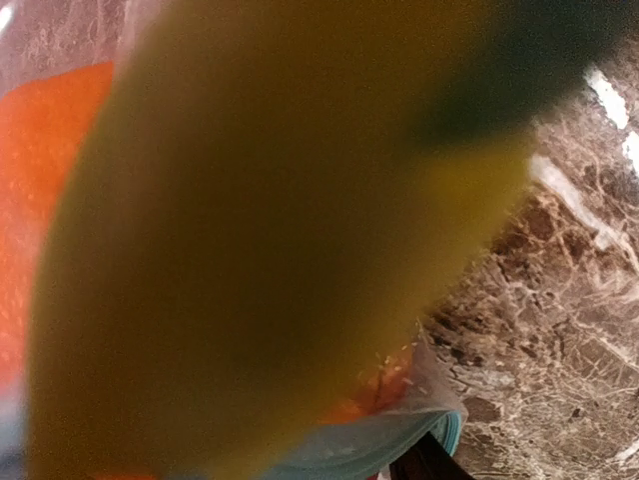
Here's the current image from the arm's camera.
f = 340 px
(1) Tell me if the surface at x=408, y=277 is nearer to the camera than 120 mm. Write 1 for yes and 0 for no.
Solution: 1
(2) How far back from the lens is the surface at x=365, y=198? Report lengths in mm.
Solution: 81 mm
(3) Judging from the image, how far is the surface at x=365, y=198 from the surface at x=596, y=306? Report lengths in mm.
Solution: 70 mm
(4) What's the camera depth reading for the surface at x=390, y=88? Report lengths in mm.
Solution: 71 mm
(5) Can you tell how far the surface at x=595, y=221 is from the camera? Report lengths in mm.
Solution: 62 mm
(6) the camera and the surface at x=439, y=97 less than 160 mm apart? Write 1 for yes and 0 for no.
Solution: 1
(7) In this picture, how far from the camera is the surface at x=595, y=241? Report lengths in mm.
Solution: 63 mm
